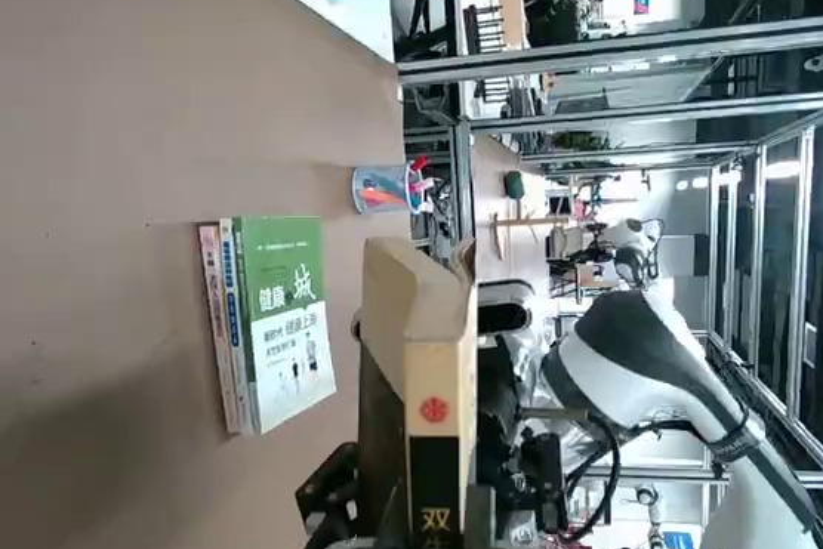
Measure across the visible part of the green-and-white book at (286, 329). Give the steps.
Actual size ≈ 23.7 cm
Edge pixels: (277, 217), (293, 415)
Apparent size = √((293 - 277)² + (415 - 217)²) = 199 px
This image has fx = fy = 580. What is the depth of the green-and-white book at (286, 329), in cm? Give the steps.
Distance = focal length · actual size / apparent size = 580 · 23.7 / 199 = 69.1 cm
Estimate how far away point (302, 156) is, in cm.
80.4
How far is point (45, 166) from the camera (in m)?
0.428
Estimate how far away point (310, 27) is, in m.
0.823
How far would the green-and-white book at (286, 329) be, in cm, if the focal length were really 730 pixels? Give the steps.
Distance = focal length · actual size / apparent size = 730 · 23.7 / 199 = 86.9 cm
